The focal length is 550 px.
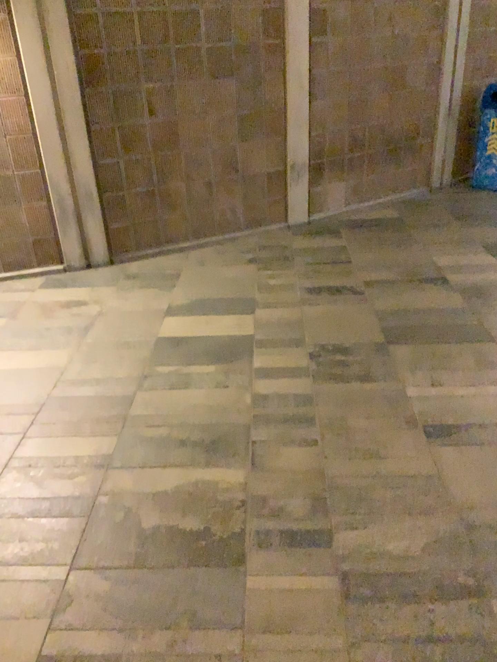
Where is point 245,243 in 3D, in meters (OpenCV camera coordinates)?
(-0.01, -0.71, 4.88)

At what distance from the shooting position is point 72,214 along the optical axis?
14.2 ft

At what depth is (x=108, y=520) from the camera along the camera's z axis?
208 centimetres

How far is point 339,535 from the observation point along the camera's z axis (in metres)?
1.96

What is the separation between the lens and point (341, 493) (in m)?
2.14

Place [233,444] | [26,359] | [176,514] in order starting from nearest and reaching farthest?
[176,514] < [233,444] < [26,359]

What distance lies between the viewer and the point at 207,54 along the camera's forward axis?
430 centimetres

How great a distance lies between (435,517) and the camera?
201 cm

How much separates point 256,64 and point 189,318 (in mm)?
2323

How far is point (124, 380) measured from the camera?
295 cm

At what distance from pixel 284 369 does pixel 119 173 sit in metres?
2.33

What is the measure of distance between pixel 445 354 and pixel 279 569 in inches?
65.2

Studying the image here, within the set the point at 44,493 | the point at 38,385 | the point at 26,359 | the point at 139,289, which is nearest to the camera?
the point at 44,493

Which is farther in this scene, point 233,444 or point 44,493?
point 233,444

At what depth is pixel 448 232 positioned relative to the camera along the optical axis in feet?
15.9

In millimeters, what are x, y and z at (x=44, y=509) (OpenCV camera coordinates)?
(-791, 722, 2148)

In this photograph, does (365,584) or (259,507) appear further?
(259,507)

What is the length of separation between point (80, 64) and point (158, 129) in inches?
28.1

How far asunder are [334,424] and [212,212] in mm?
2835

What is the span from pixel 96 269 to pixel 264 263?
4.47 feet

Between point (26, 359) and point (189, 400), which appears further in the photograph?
point (26, 359)

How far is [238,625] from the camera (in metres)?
1.67

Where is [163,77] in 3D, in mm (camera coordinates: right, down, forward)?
(-644, -1881, 4219)
